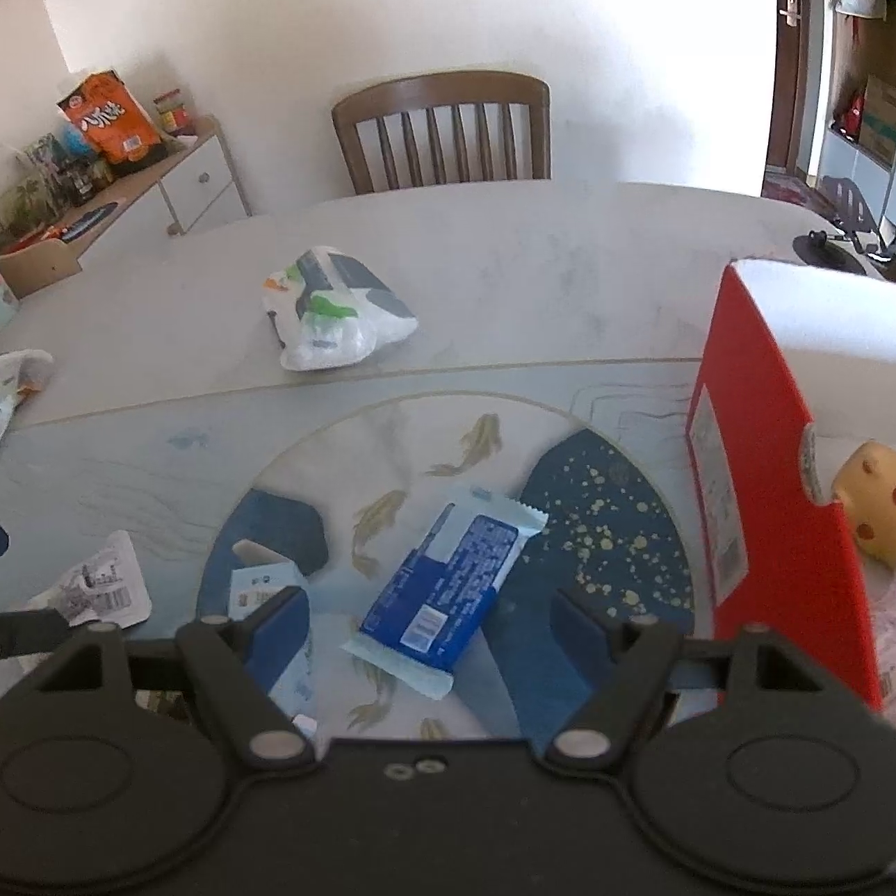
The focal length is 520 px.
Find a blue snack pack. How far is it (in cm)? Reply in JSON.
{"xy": [429, 609], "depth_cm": 21.3}
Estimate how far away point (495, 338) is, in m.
0.331
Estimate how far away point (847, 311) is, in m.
0.177
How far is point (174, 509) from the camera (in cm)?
28.8
